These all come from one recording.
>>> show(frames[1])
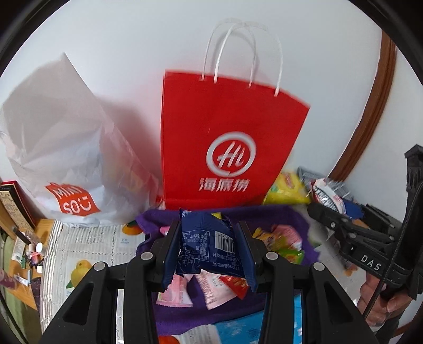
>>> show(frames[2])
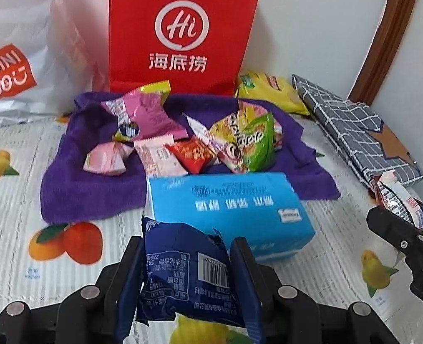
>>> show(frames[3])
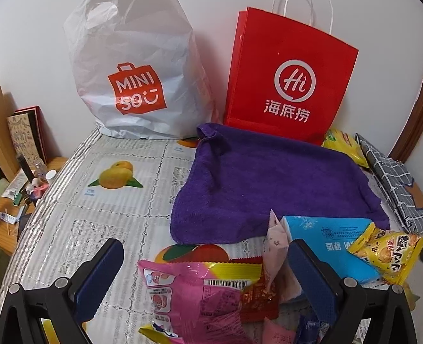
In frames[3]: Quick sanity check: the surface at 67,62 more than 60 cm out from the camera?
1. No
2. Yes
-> 1
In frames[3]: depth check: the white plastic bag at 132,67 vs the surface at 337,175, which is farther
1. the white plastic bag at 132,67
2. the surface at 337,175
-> 2
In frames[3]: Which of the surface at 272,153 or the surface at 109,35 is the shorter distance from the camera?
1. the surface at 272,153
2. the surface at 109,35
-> 2
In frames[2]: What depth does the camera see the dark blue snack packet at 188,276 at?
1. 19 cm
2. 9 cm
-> 2
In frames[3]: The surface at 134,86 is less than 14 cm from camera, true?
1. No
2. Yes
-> 1
